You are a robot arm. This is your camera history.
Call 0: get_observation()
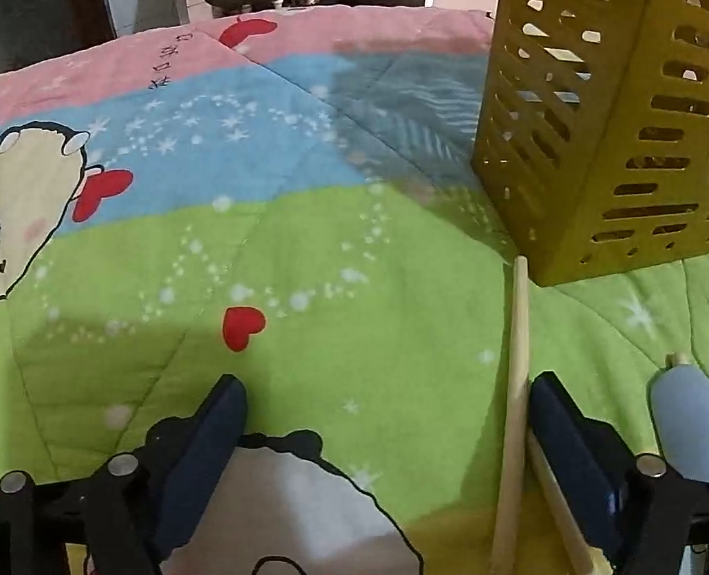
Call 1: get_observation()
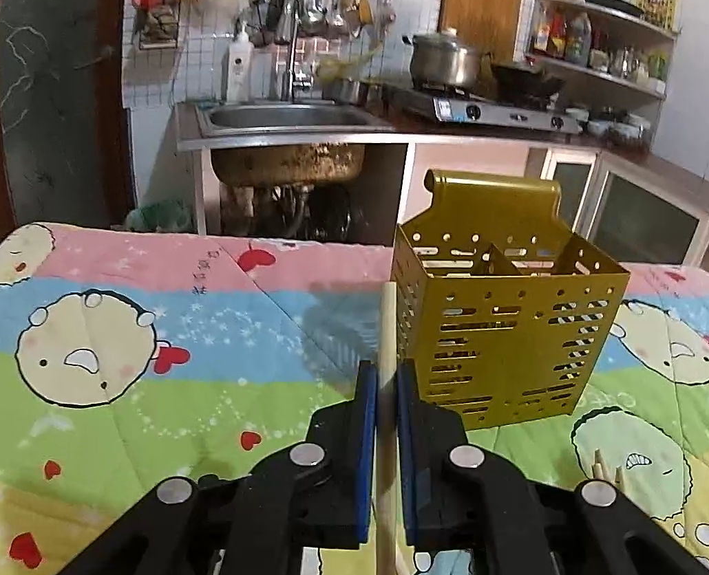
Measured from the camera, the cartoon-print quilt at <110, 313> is 0.346 m away.
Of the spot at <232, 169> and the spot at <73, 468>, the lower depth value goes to the spot at <73, 468>.
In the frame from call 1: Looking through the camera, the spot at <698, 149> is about 1.420 m away.
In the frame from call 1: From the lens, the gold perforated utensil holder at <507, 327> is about 0.245 m away.
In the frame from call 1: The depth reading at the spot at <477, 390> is 0.269 m.
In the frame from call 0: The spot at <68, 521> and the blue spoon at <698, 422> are 0.168 m apart.
